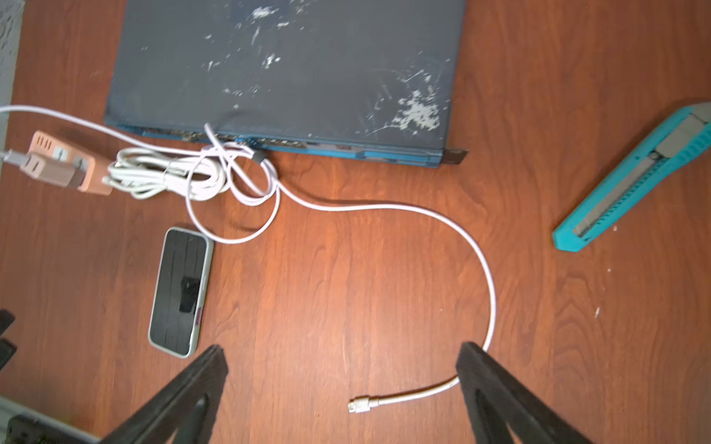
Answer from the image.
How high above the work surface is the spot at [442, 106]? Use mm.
46 millimetres

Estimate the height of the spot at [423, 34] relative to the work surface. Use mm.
45 millimetres

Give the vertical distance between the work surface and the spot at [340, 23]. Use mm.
43 millimetres

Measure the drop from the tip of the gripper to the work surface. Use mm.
180 millimetres

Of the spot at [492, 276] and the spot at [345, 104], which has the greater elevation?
the spot at [345, 104]

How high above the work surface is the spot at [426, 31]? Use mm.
45 millimetres

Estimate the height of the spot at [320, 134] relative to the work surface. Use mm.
43 millimetres

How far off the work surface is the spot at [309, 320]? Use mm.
0 millimetres

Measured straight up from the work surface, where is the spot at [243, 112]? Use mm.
42 millimetres

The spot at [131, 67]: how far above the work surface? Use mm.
43 millimetres

